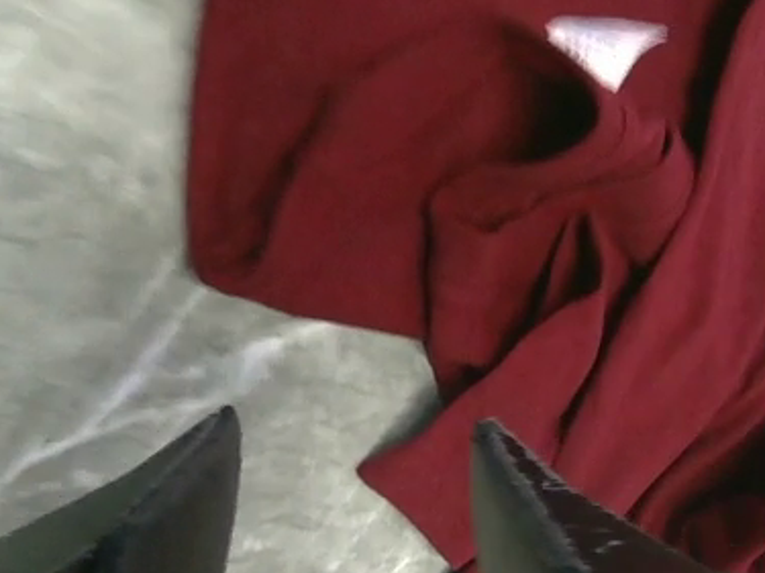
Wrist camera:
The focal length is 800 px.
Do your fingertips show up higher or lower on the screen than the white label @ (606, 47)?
In the picture, the fingertips appear lower than the white label @ (606, 47).
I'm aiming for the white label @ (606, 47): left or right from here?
Confirmed: right.
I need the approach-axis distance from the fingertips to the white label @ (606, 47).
About 6.5 inches.
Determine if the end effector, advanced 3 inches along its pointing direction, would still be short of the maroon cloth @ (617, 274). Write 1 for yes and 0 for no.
1
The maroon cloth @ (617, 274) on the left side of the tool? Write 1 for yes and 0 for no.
0
